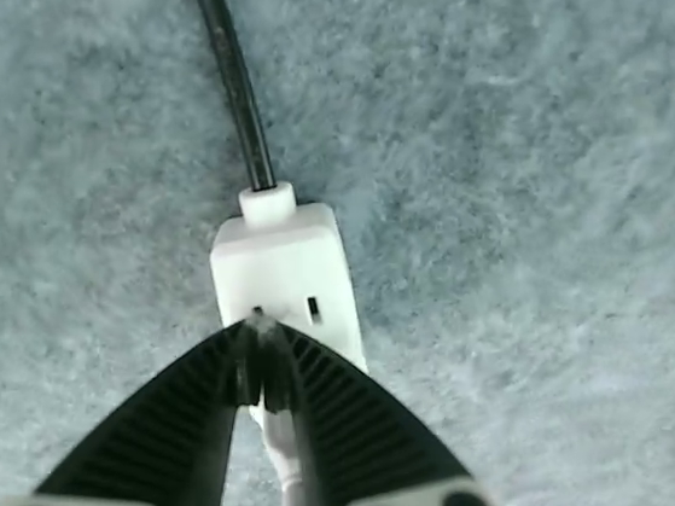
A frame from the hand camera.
pixel (309, 65) observed depth - 11.1 cm.
depth to the white outlet socket at (284, 268) - 12.3 cm.
pixel (85, 273) observed depth - 12.5 cm.
